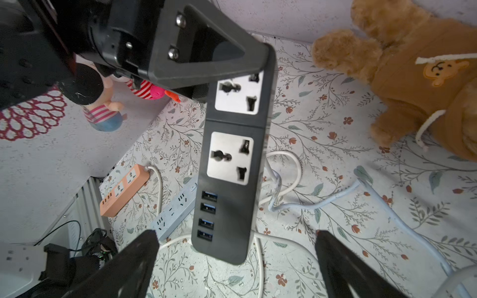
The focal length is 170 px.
The up/down move of the end effector in its own frame that lines it up with the power strip @ (x=232, y=154) is 0.024 m up.
The along-axis distance from the fingertips to the power strip @ (x=232, y=154) works out to 0.052 m.
The arm's lateral step to align the jaws with the power strip @ (x=232, y=154) is 0.004 m left.
